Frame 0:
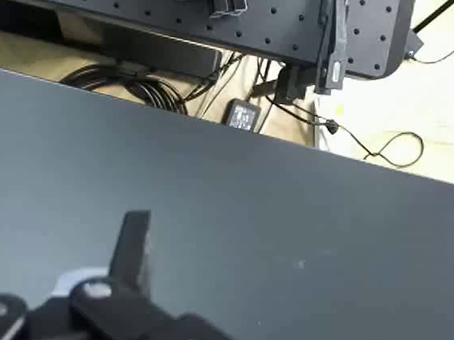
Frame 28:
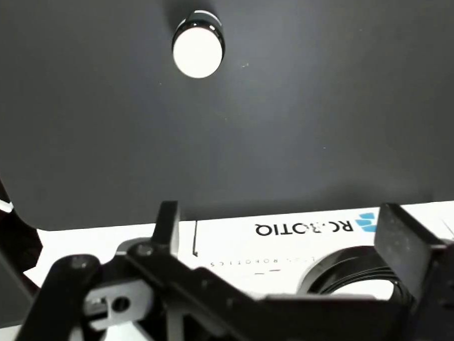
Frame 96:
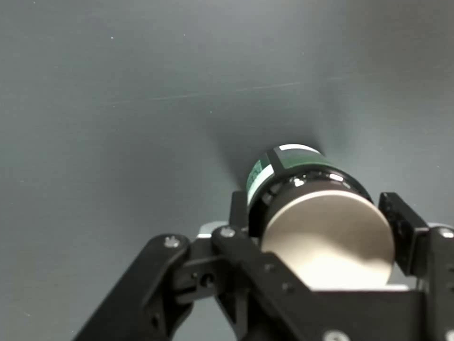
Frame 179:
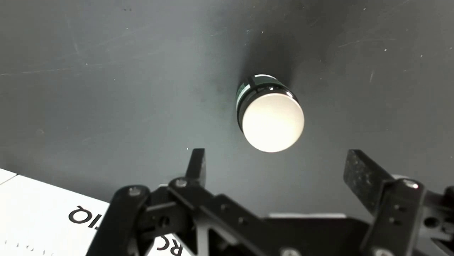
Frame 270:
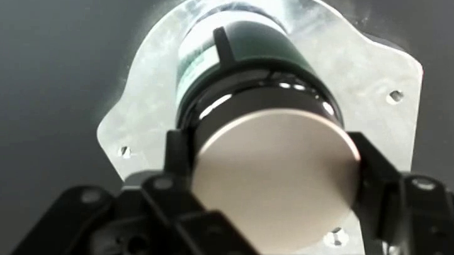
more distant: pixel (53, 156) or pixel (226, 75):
Pixel (53, 156).
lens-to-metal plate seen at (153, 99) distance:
26.9 cm.
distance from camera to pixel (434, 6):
26.5 cm.
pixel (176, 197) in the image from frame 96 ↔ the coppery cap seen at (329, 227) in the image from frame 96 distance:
14.5 cm.
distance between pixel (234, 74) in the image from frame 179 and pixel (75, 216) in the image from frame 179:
28.9 cm.
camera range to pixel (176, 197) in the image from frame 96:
25.3 cm.
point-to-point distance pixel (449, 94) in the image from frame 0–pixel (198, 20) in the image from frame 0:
112.9 cm.
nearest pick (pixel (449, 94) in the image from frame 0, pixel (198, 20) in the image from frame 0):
Pixel (198, 20) in the image from frame 0.
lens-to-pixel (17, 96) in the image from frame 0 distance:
53.7 cm.
